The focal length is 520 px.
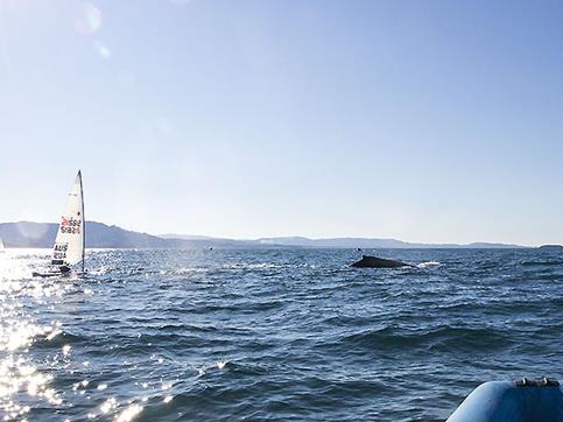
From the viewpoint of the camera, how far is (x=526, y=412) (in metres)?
6.02

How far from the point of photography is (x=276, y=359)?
12.6 metres

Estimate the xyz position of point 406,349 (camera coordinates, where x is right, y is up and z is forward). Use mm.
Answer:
(3281, -3664, 13574)

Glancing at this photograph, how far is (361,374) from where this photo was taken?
10988 millimetres

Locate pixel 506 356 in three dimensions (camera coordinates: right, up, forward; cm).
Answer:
(546, -355, 1256)

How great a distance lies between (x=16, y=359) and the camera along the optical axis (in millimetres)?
12611

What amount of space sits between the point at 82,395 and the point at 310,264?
6568 centimetres

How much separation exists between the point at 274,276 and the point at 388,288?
1615cm

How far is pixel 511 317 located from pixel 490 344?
17.3 ft

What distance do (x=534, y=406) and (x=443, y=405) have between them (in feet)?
9.32

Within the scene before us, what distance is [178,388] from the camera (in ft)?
32.5

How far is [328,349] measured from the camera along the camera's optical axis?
13715 mm

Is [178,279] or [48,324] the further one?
[178,279]

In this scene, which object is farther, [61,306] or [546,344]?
[61,306]

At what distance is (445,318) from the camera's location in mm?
18322

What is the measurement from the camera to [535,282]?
33881 millimetres

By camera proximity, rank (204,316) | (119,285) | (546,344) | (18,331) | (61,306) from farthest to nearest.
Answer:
(119,285) → (61,306) → (204,316) → (18,331) → (546,344)

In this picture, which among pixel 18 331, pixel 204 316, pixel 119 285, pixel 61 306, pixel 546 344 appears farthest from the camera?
pixel 119 285

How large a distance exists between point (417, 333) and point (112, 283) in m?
29.3

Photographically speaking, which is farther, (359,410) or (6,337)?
(6,337)

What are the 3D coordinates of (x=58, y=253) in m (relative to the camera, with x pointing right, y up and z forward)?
(-18.86, -3.67, 43.29)

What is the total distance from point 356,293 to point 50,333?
17.5 meters

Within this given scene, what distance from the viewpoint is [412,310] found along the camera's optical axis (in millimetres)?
20617
